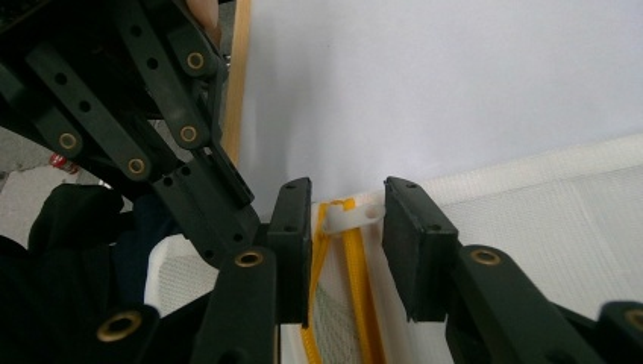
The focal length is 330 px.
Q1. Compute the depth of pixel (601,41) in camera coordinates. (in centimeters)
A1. 13 centimeters

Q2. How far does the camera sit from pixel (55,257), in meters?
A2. 0.26 meters

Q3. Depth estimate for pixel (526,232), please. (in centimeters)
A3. 10 centimeters

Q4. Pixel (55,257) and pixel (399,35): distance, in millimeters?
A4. 302 millimeters

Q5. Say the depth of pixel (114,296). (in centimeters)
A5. 24 centimeters

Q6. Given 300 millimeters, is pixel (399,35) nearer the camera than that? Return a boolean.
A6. True

